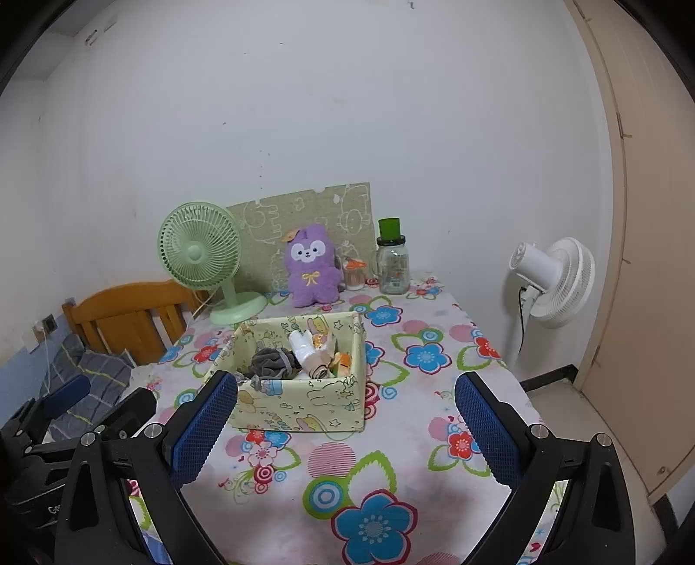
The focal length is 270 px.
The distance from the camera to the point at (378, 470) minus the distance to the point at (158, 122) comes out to -30.2 centimeters.
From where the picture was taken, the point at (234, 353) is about 37.2 centimeters away.
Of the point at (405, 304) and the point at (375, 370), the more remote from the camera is the point at (405, 304).
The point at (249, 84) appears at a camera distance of 54.6 centimeters.
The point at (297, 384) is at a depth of 27.4 centimeters.
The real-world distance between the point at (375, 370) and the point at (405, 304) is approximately 23.7 centimeters.
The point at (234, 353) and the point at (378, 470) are 25.8 centimeters apart.
